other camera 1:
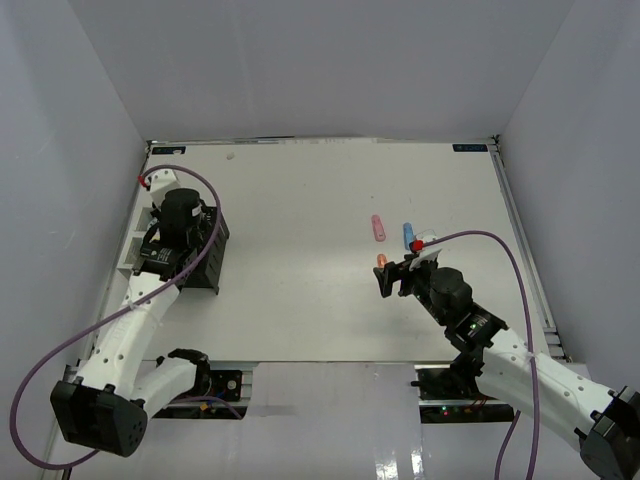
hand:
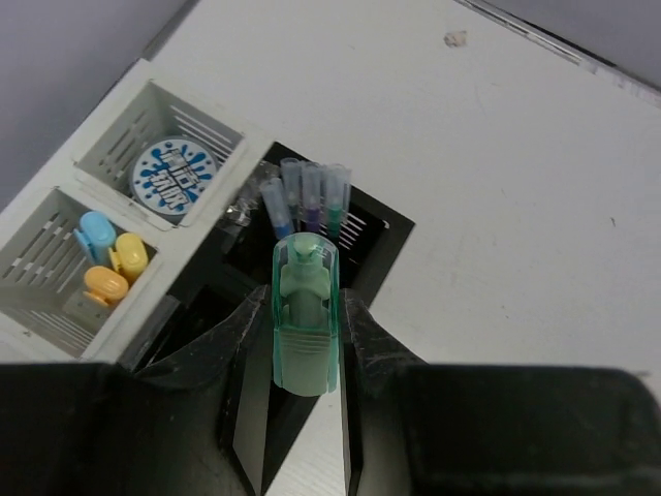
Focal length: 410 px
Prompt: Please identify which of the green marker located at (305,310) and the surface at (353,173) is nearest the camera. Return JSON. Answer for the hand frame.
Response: {"value": "green marker located at (305,310)"}

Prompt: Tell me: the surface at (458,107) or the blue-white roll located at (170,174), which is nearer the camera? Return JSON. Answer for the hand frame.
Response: {"value": "blue-white roll located at (170,174)"}

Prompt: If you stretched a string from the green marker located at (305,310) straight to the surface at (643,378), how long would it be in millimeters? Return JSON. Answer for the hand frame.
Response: {"value_mm": 408}

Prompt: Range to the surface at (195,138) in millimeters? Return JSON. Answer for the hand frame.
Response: {"value_mm": 298}

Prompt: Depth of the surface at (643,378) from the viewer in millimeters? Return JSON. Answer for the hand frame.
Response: {"value_mm": 387}

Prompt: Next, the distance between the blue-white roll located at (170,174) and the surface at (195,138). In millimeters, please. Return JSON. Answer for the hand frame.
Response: {"value_mm": 35}

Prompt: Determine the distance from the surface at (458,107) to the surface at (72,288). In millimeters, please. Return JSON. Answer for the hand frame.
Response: {"value_mm": 414}

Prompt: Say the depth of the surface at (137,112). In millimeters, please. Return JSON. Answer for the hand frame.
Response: {"value_mm": 268}

